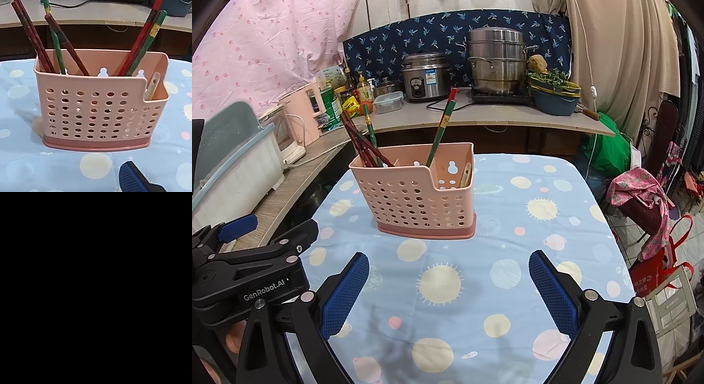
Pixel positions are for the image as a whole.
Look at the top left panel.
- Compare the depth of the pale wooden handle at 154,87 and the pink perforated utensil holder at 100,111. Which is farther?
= pale wooden handle
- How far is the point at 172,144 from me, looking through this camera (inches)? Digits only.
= 14.1
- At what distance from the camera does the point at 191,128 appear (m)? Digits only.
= 0.392
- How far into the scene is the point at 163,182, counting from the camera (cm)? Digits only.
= 30.0
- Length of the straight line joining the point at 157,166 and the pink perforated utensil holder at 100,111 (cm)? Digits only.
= 14.4
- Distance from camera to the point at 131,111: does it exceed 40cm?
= no
